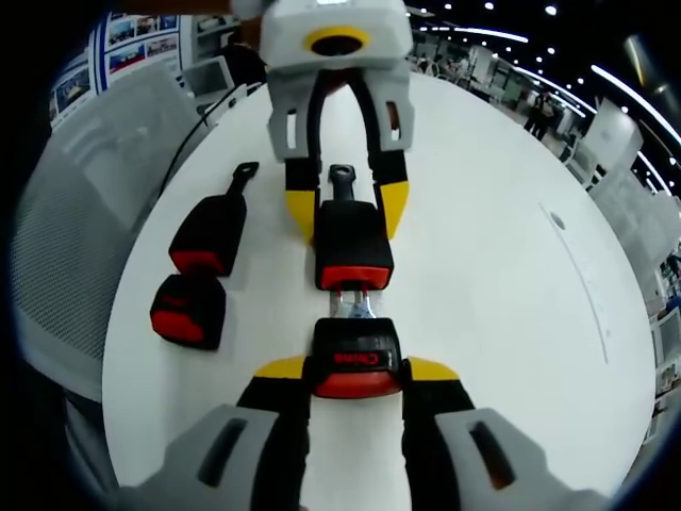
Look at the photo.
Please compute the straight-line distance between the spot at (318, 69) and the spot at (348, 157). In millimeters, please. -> 167 millimeters
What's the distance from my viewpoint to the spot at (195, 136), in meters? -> Estimated at 0.270 meters.
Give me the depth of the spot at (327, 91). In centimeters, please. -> 11.8 centimeters, roughly.
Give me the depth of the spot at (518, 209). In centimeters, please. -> Roughly 25.6 centimeters.
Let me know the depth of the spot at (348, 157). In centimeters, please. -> It's roughly 26.3 centimeters from the lens.
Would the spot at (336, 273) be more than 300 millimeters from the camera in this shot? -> No
